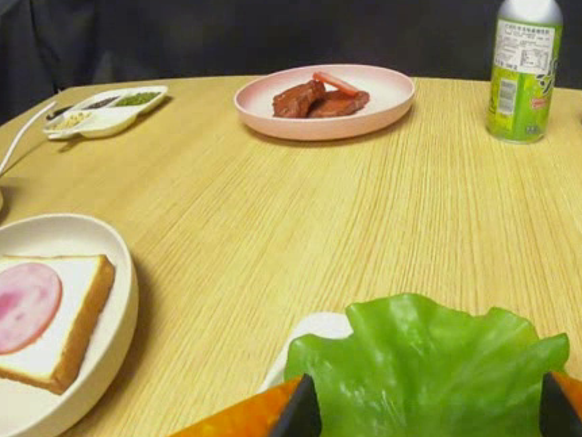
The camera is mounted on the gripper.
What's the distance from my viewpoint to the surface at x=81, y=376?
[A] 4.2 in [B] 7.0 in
[B] 7.0 in

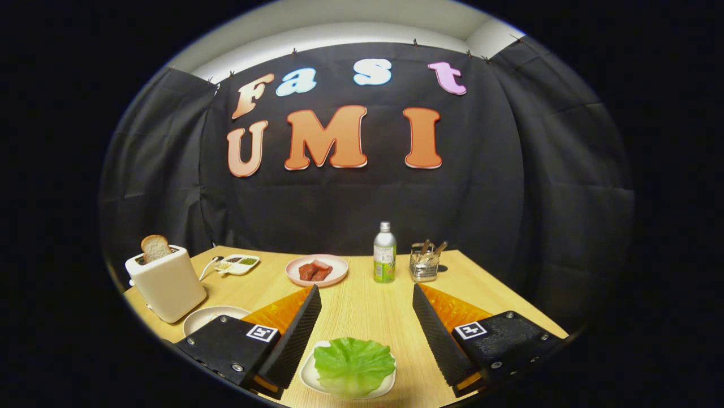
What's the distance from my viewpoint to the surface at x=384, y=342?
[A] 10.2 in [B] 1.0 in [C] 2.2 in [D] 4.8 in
[A] 10.2 in

